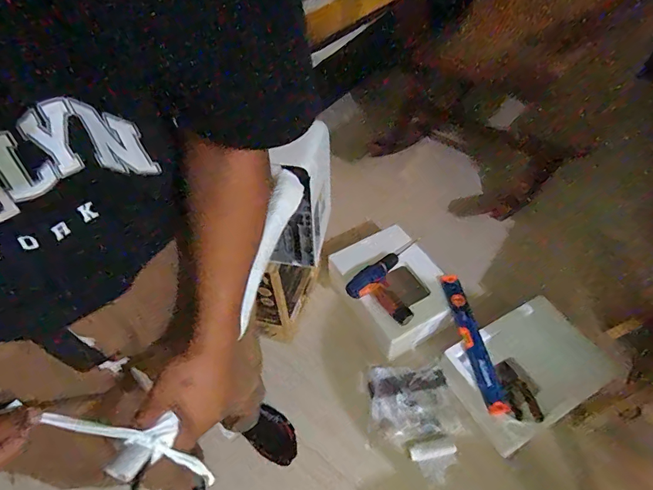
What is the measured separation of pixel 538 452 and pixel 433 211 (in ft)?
2.999

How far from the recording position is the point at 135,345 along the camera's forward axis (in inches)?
20.47

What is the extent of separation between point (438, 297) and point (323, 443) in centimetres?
52.5

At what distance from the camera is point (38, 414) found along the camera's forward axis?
0.478m

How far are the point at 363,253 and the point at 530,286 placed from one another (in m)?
0.534

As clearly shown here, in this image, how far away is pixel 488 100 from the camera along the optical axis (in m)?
0.798

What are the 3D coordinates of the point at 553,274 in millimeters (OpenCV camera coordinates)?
(676, 87, 1252)

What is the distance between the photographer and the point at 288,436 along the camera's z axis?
3.782 feet

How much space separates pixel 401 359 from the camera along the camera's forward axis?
121.2 centimetres

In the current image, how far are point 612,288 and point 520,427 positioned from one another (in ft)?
1.404

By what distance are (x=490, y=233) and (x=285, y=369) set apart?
0.836m

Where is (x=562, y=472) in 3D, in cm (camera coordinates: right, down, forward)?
(58.8, 56.7, 104.8)

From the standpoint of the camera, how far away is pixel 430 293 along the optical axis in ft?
4.192

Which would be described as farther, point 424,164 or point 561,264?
point 424,164

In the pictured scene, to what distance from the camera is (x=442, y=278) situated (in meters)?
1.291

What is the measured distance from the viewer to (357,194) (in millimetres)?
1839

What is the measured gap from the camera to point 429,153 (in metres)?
1.734

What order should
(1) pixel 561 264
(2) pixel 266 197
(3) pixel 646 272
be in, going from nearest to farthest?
(2) pixel 266 197 → (3) pixel 646 272 → (1) pixel 561 264

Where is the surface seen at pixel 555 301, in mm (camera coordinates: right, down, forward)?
(666, 163, 1221)

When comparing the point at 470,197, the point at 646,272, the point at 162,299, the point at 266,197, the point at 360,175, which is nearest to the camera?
the point at 266,197

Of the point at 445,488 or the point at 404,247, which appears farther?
the point at 404,247

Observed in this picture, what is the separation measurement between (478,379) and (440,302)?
24.5 centimetres

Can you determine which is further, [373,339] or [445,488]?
[373,339]
